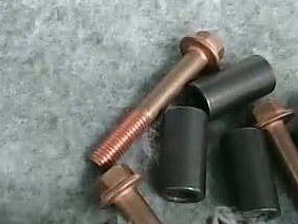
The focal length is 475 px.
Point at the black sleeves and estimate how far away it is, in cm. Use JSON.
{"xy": [183, 153], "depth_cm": 17.2}
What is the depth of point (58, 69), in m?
0.19
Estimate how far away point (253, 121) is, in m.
0.19
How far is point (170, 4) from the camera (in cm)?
21.5
